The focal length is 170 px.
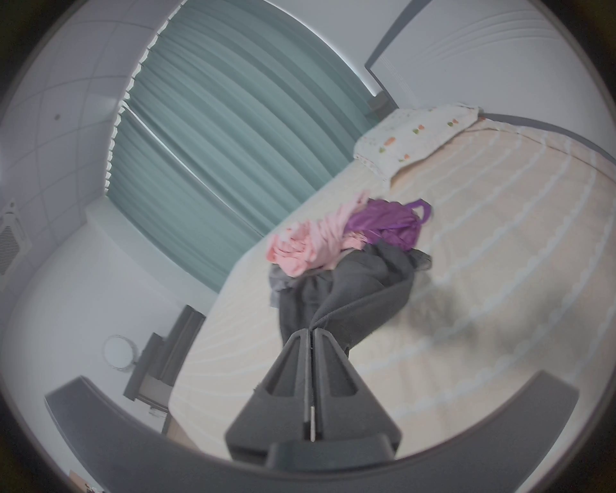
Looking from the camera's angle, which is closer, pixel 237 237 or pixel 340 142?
pixel 340 142

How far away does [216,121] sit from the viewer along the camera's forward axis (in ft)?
3.783

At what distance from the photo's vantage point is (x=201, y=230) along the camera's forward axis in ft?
6.173

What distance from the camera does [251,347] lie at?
0.471 m

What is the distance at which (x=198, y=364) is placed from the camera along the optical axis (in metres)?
0.682

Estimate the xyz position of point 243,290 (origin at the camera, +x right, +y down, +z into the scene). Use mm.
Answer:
(-360, 248, 891)

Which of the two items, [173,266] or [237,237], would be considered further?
[173,266]

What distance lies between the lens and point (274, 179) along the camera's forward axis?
4.833ft

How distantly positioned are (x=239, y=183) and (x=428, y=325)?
5.672 feet

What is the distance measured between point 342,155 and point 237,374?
1585 mm

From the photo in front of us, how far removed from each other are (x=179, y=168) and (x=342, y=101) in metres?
1.733

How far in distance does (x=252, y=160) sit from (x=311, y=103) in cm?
70.4

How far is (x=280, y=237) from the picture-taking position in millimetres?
474

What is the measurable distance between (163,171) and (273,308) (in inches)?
81.56

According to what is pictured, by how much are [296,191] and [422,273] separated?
4.710 ft

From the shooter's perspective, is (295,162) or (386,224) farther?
(295,162)

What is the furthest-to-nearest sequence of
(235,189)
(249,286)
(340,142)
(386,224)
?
(235,189) > (340,142) > (249,286) > (386,224)

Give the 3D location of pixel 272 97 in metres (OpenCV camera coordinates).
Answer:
(-0.286, -1.211, 1.051)

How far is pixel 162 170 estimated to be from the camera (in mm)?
1414

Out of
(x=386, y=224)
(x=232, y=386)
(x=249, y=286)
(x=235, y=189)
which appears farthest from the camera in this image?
(x=235, y=189)

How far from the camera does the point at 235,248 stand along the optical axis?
200.3 cm

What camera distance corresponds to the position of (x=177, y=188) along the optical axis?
1.547m

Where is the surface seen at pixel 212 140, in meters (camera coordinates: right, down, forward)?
(-0.890, -0.990, 1.256)
